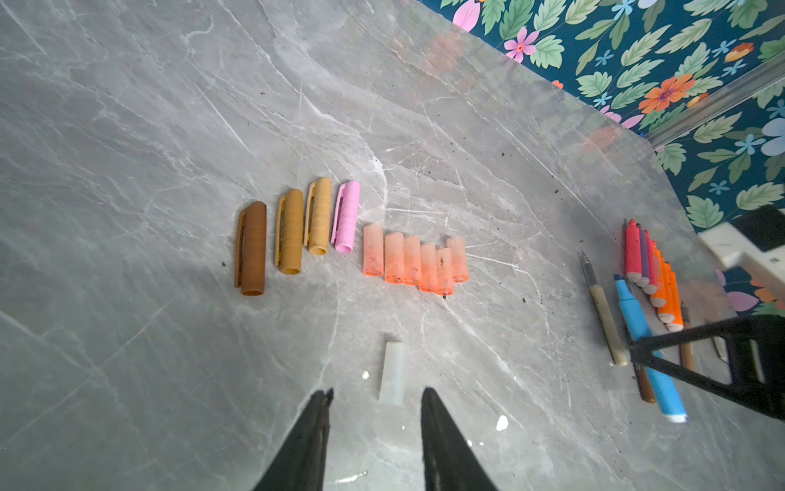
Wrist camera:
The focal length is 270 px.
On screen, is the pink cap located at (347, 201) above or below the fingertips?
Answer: Above
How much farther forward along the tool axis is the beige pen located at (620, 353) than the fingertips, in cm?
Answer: ~15.3 centimeters
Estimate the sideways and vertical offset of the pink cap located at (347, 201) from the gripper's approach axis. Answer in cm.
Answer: Left: 2.5 centimeters; up: 2.1 centimeters
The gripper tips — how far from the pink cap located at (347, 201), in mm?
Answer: ~148 millimeters
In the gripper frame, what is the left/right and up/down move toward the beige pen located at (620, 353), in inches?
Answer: Right: 10.2 inches; down: 5.6 inches
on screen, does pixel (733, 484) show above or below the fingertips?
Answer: Below
